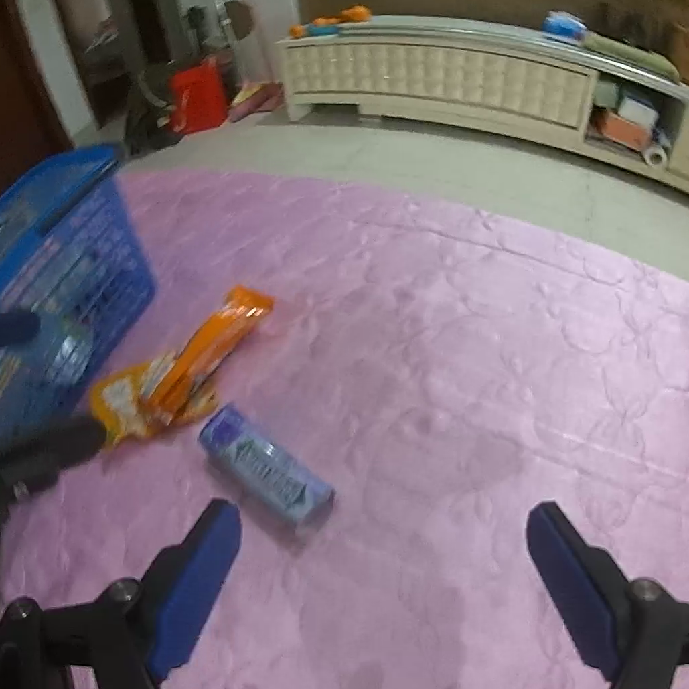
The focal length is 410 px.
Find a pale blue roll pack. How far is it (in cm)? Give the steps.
Location: (230, 438)
Opposite edges: (247, 488), (280, 447)
Size in the image = √((280 - 247)² + (488 - 447)²) = 53 px
True size ≈ 2.7 cm
Distance from the camera = focal length · true size / size in the image = 410 · 2.7 / 53 = 20.9 cm
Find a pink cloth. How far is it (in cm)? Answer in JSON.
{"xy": [461, 365], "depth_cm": 24.5}
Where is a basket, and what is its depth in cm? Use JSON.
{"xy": [55, 248], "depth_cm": 17.2}
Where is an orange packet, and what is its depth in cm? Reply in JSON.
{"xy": [163, 402], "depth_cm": 21.8}
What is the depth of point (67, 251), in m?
0.18
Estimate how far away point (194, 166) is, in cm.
127.8
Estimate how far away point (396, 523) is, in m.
0.20
